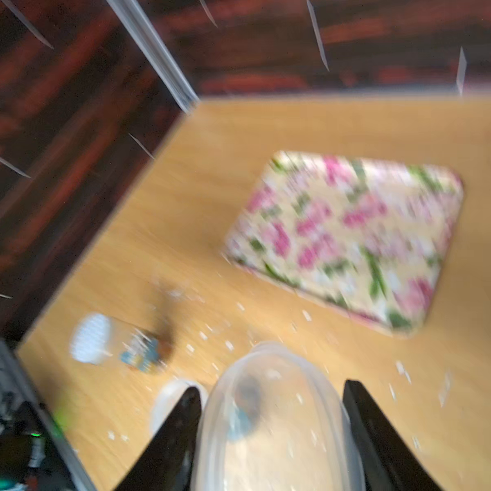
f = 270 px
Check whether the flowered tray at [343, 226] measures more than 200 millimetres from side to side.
Yes.
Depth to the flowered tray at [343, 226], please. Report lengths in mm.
394 millimetres.
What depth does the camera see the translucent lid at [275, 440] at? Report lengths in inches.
3.7 inches.
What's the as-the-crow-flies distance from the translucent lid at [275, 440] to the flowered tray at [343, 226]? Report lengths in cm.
33.1 centimetres.
